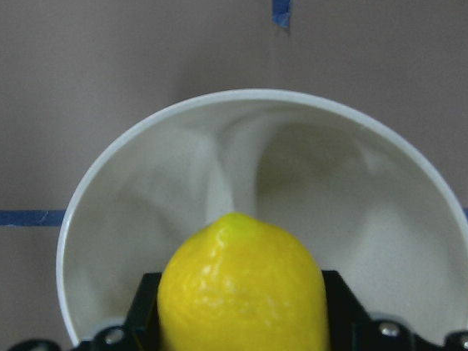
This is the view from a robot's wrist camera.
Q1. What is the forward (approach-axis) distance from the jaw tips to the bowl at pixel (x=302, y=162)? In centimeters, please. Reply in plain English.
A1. Projected onto the approach axis, the distance from the fingertips to the bowl at pixel (x=302, y=162) comes to 4 centimeters.

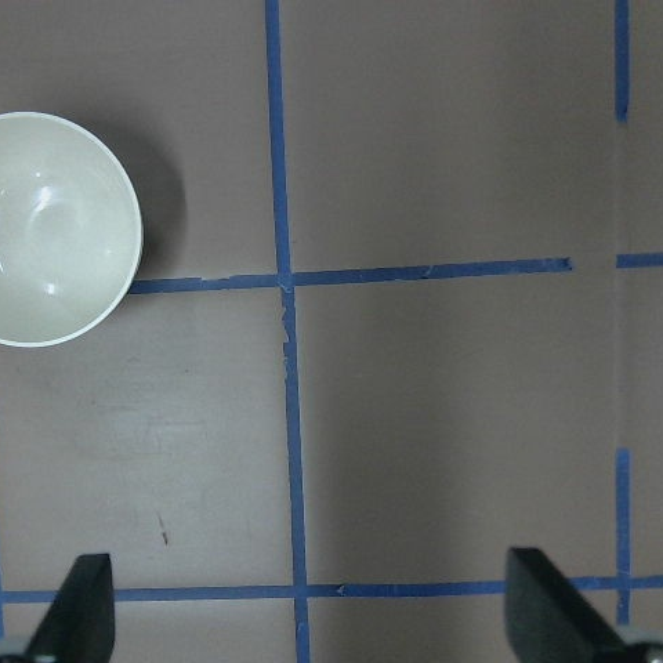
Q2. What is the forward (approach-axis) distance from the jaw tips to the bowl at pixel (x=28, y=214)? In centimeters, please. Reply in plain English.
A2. Projected onto the approach axis, the distance from the fingertips to the bowl at pixel (x=28, y=214) comes to 33 centimeters.

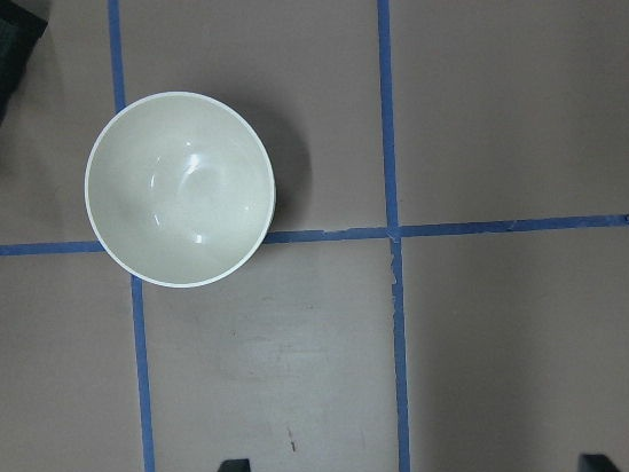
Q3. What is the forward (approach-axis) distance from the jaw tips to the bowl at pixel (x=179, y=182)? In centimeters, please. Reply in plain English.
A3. Projected onto the approach axis, the distance from the fingertips to the bowl at pixel (x=179, y=182) comes to 33 centimeters.

